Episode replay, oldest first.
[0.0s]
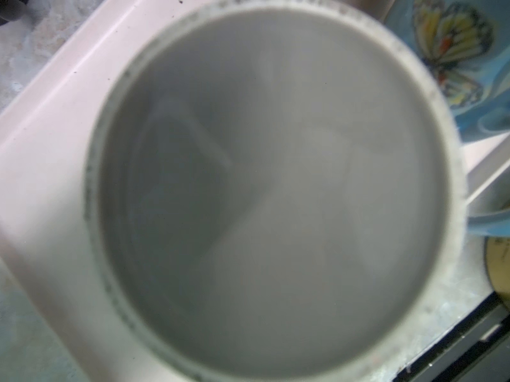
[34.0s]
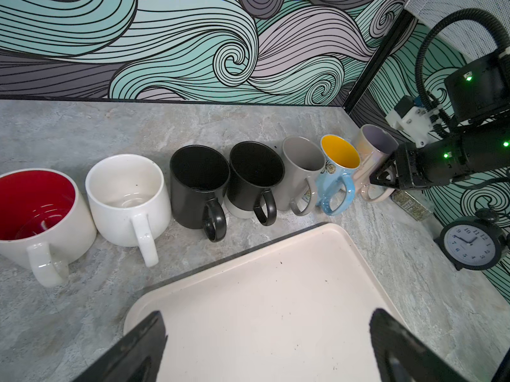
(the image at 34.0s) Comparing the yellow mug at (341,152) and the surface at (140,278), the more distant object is the yellow mug at (341,152).
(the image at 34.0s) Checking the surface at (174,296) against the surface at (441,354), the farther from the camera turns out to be the surface at (441,354).
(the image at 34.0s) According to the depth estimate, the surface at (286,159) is 13.3 inches from the camera.
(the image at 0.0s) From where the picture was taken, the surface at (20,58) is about 7.5 inches away.
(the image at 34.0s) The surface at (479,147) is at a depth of 9.9 inches.
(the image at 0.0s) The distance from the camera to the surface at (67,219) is 7.0 inches.
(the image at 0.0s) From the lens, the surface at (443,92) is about 3.2 inches away.
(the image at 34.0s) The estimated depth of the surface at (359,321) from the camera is 13.0 inches.
